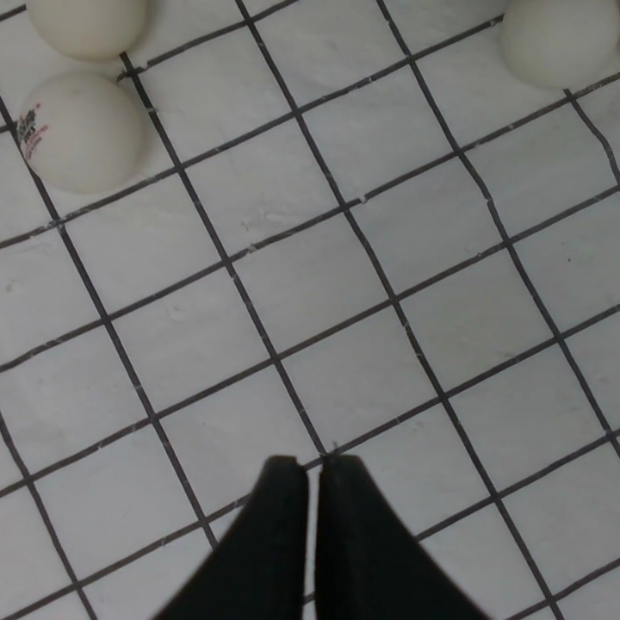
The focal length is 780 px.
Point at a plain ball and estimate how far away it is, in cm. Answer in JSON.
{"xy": [81, 121], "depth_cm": 24.6}
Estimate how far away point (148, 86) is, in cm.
28.3
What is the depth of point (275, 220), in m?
0.279
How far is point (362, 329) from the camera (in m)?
0.275
